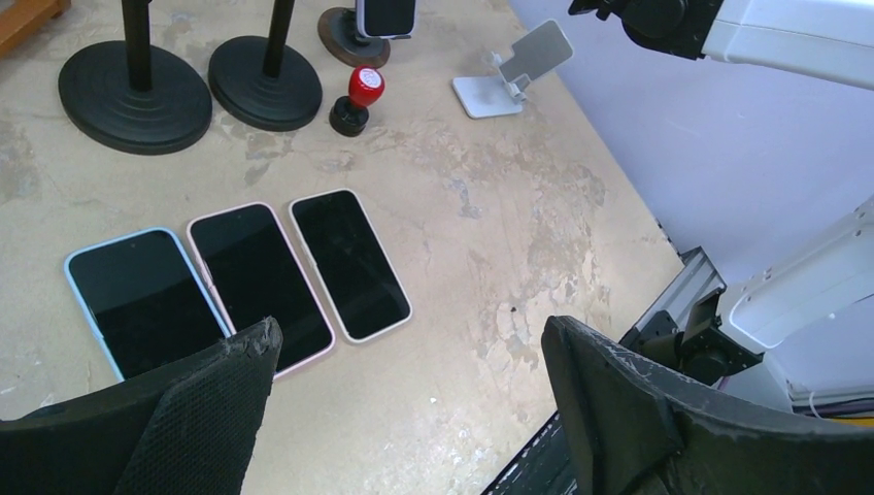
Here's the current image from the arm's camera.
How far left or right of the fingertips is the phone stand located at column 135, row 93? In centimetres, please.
25.5 to the left

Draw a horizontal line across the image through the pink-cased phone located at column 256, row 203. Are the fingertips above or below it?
Below.

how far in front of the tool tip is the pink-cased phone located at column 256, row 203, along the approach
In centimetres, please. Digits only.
22.0

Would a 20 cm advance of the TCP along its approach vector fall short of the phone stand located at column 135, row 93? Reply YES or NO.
YES.

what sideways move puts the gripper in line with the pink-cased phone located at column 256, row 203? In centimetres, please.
16.2 to the left

